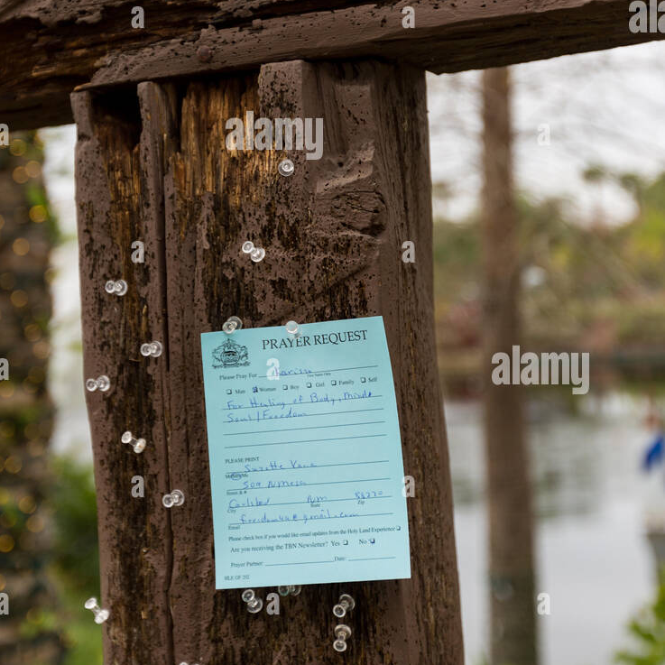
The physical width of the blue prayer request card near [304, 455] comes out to 10 cm.
